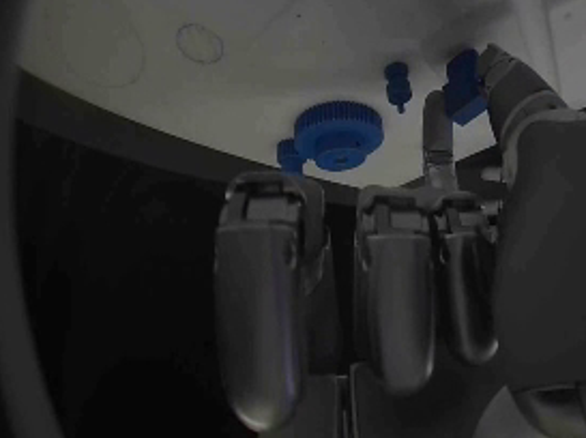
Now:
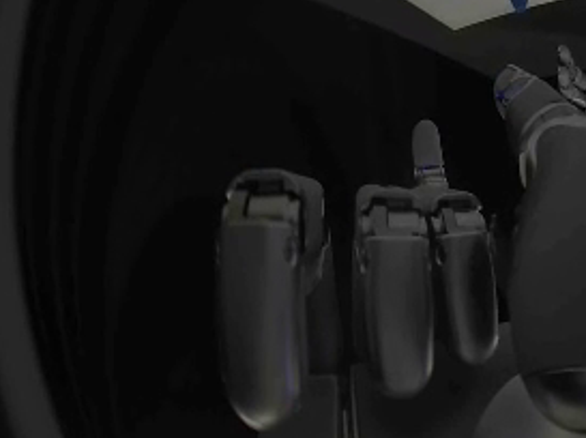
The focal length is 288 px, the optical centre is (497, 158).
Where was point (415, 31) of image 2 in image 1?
[338, 198]
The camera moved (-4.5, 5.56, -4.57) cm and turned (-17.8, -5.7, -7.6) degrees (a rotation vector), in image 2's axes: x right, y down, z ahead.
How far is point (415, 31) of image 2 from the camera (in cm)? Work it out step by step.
In image 1: (338, 198)
Lens distortion: too large to triangulate
Depth ≈ 37.7 cm
